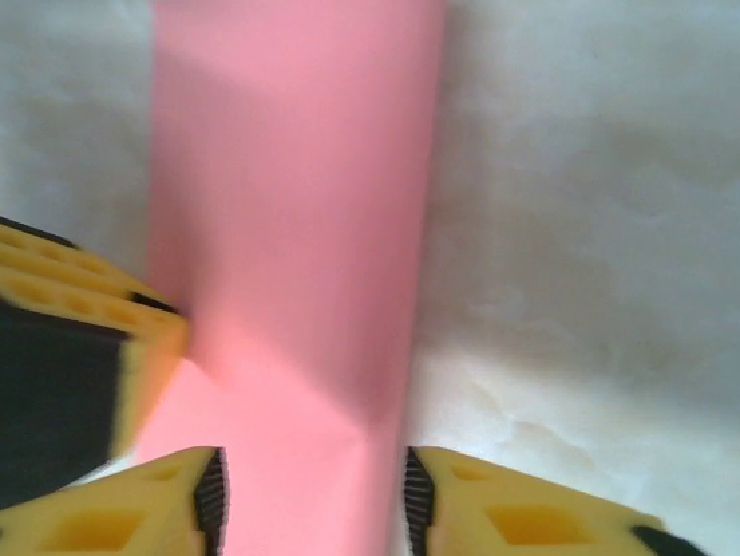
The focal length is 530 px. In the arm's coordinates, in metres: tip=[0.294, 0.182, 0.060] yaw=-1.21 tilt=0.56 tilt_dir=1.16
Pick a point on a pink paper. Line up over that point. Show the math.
Pink paper: at (300, 58)
Where the gripper would land: (391, 394)
Offset right in the image ≈ -0.023 m
Offset up in the image ≈ 0.088 m
Image right, in the arm's axes = (cos(yaw), sin(yaw)) = (cos(-1.21), sin(-1.21)) = (0.353, -0.936)
Image up, in the arm's axes = (-sin(yaw), cos(yaw)) = (0.936, 0.353)
Move = offset right * image right + offset up * image up = -0.023 * (0.353, -0.936) + 0.088 * (0.936, 0.353) = (0.074, 0.053) m
Target = tip + move = (0.294, 0.182) + (0.074, 0.053) = (0.368, 0.235) m
Distance to move = sqrt(0.074^2 + 0.053^2) = 0.091 m
Lined up already (within 0.02 m)? 0.091 >= 0.02, so no
